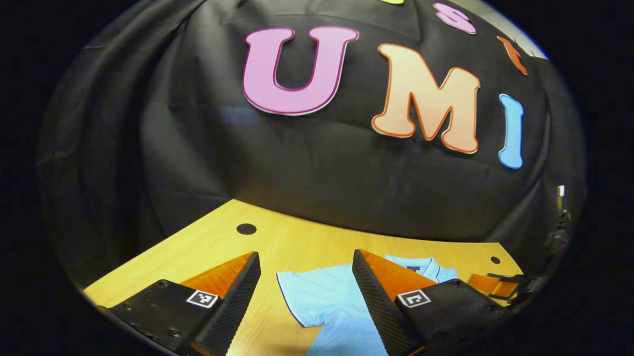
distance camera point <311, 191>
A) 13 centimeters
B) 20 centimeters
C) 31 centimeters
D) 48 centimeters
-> D
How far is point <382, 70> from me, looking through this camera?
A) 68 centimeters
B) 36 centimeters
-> B
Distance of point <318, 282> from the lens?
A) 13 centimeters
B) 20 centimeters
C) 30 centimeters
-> C
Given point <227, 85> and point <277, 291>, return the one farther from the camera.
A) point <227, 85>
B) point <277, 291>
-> A
